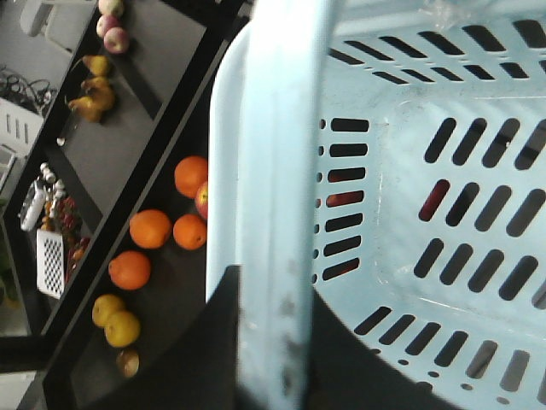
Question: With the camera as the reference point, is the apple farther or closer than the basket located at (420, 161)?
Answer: Farther

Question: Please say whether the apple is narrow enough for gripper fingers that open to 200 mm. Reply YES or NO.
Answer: YES

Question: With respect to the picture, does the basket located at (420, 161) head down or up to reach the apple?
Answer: Up

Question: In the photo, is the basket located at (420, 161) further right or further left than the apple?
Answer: Right

